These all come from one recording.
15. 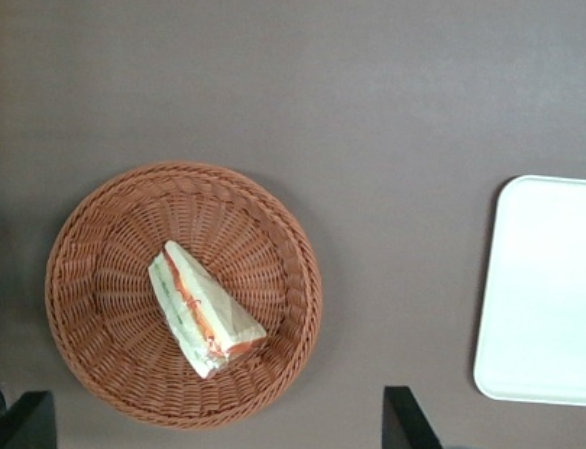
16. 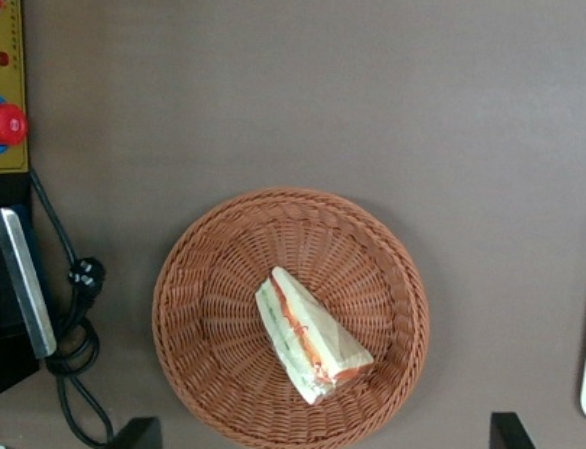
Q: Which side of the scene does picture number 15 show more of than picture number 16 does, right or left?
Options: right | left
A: right
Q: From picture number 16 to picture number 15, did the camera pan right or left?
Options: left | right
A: right
